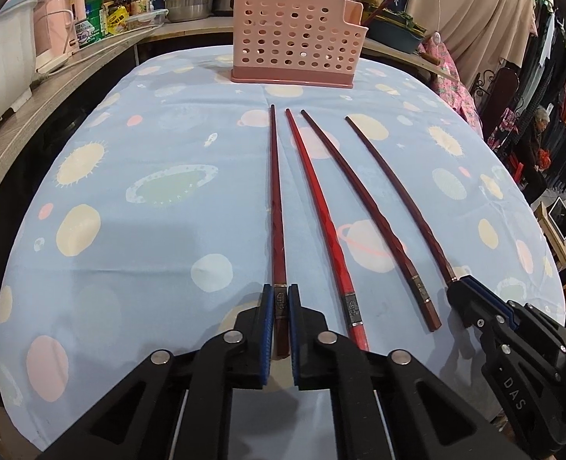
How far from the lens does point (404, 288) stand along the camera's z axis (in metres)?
0.14

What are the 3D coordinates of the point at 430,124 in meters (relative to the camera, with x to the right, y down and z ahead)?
(0.224, -0.159, 0.284)

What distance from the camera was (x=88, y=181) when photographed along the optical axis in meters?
0.16

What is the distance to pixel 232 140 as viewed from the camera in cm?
19.8

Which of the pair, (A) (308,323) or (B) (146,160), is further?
(B) (146,160)

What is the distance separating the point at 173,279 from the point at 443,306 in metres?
0.18

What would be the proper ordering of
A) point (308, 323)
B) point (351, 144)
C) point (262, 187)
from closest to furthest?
1. point (308, 323)
2. point (262, 187)
3. point (351, 144)

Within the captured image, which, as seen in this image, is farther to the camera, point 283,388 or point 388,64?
point 388,64

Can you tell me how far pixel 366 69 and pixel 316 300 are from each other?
490 millimetres

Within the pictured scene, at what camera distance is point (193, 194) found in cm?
16.1

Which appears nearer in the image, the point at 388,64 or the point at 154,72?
the point at 154,72

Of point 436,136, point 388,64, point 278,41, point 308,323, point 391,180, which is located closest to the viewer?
point 308,323

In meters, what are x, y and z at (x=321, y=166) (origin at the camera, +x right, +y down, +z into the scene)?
(0.032, -0.053, 0.191)

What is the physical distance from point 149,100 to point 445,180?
365 millimetres

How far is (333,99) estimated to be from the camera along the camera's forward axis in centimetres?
26.8

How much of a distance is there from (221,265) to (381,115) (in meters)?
0.27

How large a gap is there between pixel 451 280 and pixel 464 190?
13.1 centimetres

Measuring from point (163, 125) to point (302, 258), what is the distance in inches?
7.60

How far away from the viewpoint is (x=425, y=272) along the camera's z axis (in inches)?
5.75

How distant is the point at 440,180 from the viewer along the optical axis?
20.8 cm

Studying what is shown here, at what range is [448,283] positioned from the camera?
141mm

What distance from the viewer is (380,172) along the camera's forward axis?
0.20 meters

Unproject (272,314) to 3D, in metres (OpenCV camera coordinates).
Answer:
(-0.005, 0.038, 0.101)
